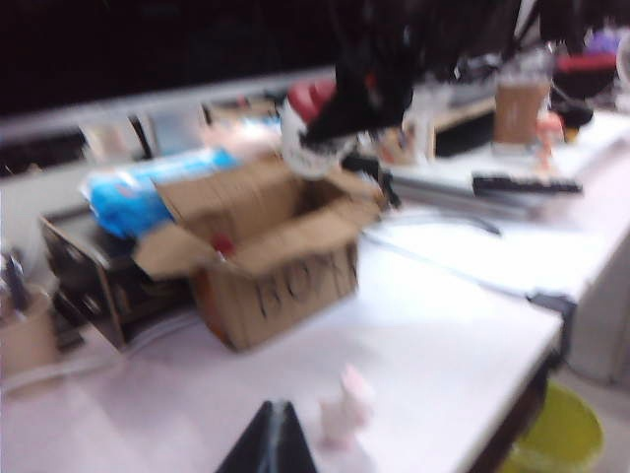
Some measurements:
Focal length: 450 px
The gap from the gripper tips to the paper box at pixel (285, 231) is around 14.5 in.
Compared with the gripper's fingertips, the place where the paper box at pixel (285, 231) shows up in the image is higher.
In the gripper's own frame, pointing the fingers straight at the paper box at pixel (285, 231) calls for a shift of 1.3 in to the left and 5.4 in down.
